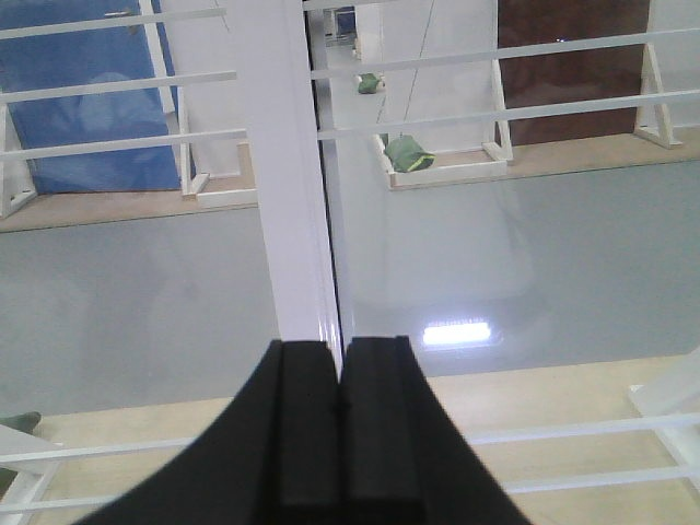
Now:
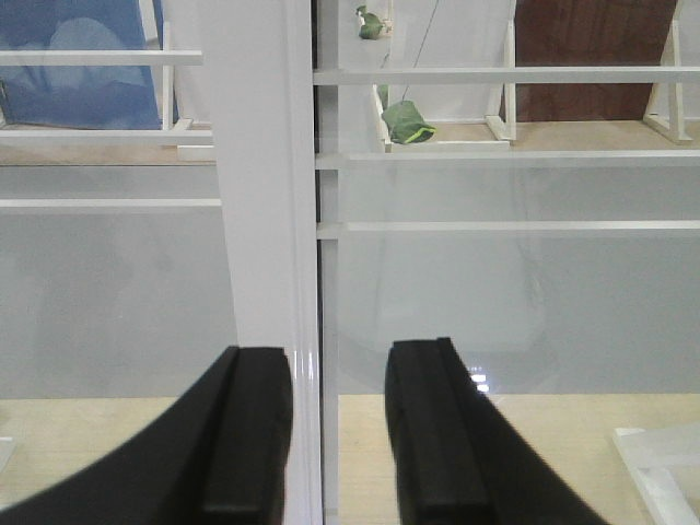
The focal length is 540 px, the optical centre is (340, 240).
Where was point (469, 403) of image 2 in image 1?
on the gripper
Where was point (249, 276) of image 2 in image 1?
[266, 177]
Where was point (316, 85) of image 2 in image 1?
[304, 10]
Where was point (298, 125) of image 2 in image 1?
[292, 40]
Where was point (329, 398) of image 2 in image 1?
[343, 303]
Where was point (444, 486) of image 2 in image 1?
on the gripper
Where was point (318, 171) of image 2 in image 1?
[312, 82]
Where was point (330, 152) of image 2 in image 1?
[320, 65]
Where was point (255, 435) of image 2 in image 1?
on the gripper
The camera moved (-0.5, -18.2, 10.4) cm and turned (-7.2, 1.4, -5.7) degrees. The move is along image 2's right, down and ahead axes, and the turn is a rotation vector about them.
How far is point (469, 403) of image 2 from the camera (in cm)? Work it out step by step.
Match in image 1: it moves with the camera, so can't triangulate
Depth by eye: about 9.2 cm
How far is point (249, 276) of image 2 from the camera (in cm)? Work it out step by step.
Match in image 1: (266, 177)
Lens distortion: small
With the camera's turn undone = (266, 177) rotated by (7.2, -1.4, 5.7) degrees = (261, 99)
Disparity in y = 99 - 276 = -177 px
Pixels from centre = 99 - 240 = -141 px
Depth = (focal length * move down - pixels from centre * move ahead) / disparity = (540 * (-18.2) - (-141) * 10.4) / (-177) = (-9828 - (-1466.4)) / (-177) = -8361.6 / (-177) = 47.2 cm
